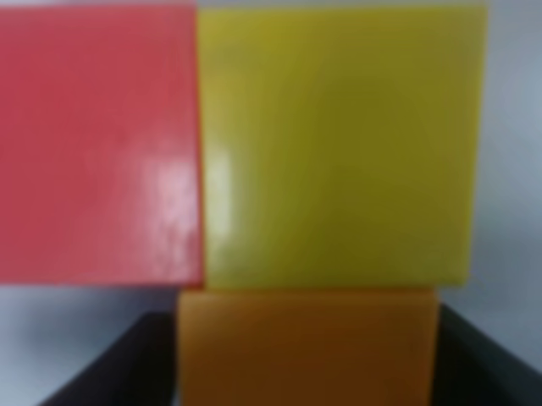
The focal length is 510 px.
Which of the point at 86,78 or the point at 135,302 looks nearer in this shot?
the point at 86,78

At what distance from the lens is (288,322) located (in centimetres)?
8.5

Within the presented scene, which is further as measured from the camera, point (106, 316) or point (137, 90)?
point (106, 316)

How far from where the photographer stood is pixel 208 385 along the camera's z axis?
0.288 ft

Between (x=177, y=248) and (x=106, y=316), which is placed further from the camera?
(x=106, y=316)

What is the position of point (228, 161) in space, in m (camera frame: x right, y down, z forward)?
(-0.007, -0.007, 0.082)

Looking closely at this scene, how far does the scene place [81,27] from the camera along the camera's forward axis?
82 mm

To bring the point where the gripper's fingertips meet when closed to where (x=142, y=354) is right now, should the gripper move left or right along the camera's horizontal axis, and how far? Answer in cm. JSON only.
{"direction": "left", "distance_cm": 2.8}

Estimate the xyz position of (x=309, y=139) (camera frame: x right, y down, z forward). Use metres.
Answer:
(0.006, -0.011, 0.081)

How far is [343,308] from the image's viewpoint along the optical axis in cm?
8.5

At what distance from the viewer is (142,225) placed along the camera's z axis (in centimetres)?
8.6

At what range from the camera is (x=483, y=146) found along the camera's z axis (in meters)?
0.106

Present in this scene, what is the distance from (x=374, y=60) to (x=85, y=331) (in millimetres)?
89

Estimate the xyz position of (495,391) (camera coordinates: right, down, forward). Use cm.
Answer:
(3.6, 2.9, 8.1)

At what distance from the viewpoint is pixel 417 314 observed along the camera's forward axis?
8.5 centimetres

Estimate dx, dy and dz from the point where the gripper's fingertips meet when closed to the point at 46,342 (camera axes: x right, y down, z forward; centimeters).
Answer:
(-5.7, 0.1, 0.2)

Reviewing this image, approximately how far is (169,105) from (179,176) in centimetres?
1.2

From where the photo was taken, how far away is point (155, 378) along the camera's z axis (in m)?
0.103

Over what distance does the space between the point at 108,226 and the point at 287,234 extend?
1.21 inches

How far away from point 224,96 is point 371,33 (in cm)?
2.5

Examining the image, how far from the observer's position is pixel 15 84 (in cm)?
8.4

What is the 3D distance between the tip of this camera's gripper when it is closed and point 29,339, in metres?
0.061
